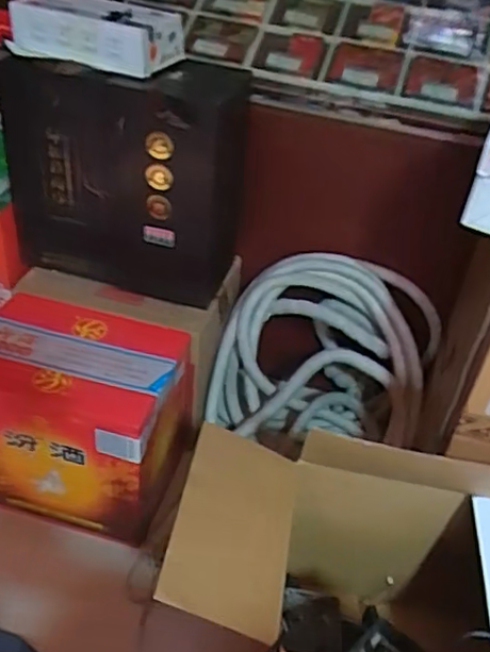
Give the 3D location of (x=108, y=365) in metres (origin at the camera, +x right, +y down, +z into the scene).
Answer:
(-0.212, 0.062, 1.040)

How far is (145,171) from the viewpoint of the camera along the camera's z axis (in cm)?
105.2

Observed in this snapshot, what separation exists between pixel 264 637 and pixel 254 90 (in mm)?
838

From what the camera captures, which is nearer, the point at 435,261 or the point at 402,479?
the point at 402,479

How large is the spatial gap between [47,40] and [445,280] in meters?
0.788

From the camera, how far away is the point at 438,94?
109.9 cm

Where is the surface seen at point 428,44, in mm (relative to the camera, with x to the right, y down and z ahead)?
(321, -491, 1224)

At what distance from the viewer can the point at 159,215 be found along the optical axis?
110.8 cm

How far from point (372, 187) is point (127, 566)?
0.782 meters

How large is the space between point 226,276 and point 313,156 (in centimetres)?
26.8

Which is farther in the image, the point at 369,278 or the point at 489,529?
the point at 369,278

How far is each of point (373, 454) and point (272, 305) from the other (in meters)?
0.456

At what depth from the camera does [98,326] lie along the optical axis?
1111 millimetres

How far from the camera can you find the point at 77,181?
3.656 ft

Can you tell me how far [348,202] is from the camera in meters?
1.272

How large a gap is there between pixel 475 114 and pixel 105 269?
2.164ft

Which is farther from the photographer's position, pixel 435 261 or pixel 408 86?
pixel 435 261

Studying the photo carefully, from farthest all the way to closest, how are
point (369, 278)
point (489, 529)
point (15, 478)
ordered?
1. point (369, 278)
2. point (15, 478)
3. point (489, 529)

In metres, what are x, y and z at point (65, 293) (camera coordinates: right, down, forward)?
(-0.312, -0.056, 1.180)

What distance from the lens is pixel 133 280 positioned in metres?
1.206

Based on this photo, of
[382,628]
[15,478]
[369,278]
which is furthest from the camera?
[369,278]

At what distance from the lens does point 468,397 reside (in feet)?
2.766

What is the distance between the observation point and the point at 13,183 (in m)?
1.161
